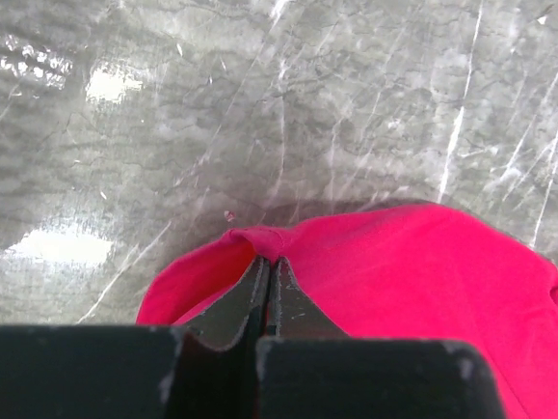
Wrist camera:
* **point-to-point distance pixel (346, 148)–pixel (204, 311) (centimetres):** 17
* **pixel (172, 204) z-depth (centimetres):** 21
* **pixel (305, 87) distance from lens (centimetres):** 22
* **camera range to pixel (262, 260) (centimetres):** 14
